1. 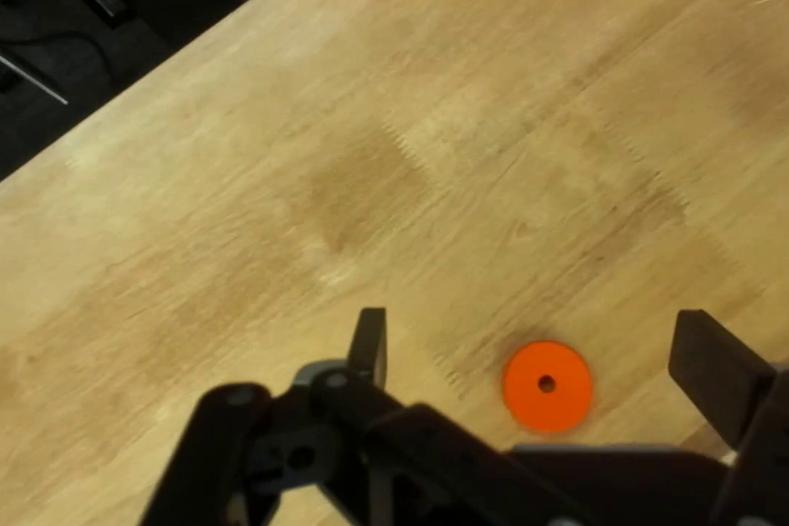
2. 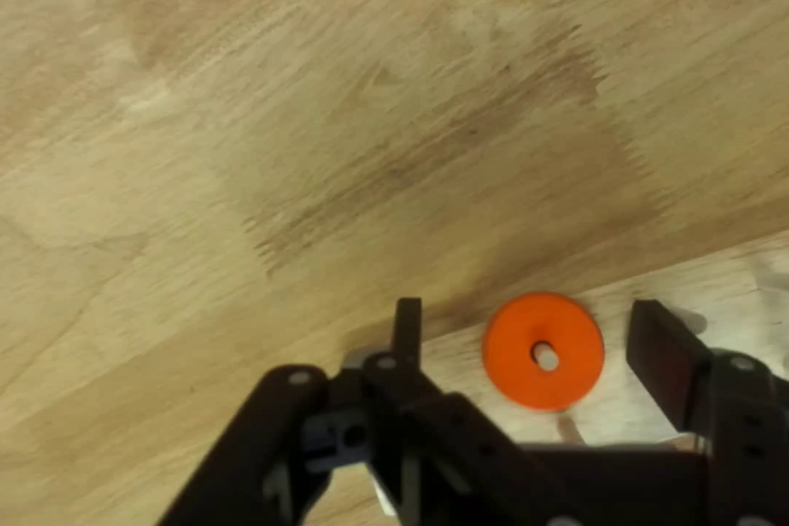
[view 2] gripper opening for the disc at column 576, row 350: 1.6 inches.
